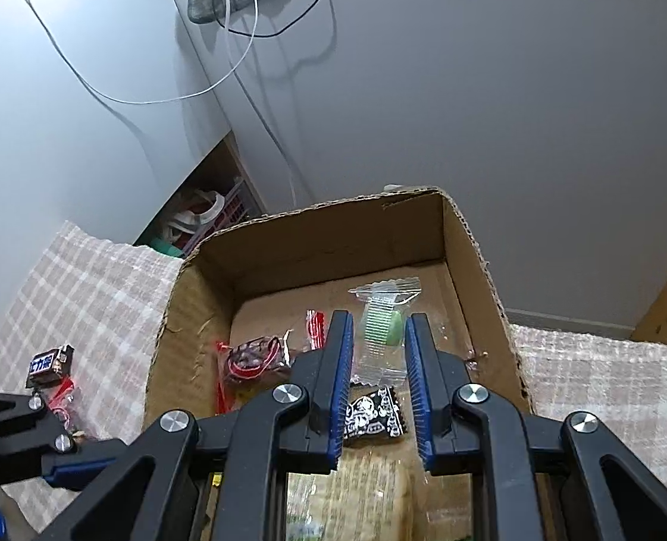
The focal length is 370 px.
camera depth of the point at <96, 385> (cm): 25.9
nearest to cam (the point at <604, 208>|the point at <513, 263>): point at <604, 208>
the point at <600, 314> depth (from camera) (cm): 68.8
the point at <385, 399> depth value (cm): 18.6
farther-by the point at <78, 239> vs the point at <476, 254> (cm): 24.4
